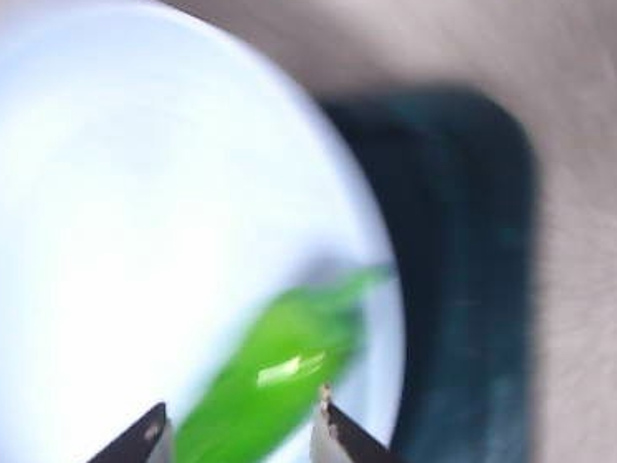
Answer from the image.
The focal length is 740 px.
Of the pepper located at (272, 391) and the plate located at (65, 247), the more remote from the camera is the plate.
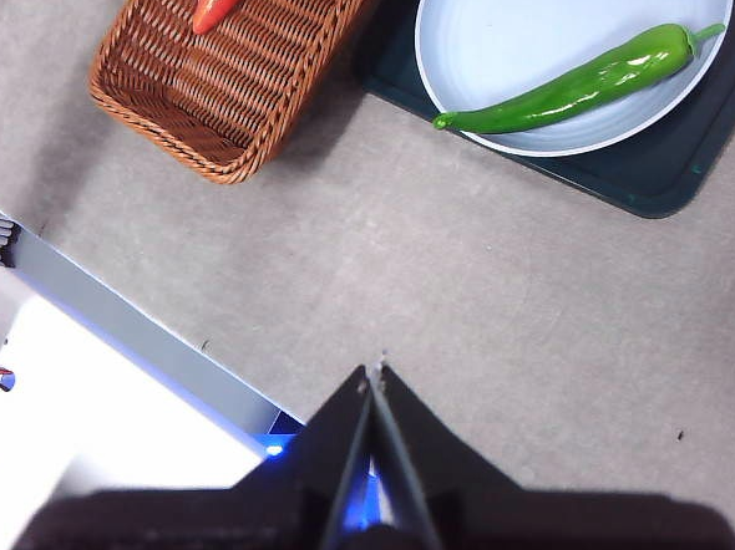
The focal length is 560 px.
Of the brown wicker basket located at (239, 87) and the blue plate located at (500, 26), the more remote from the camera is the brown wicker basket.
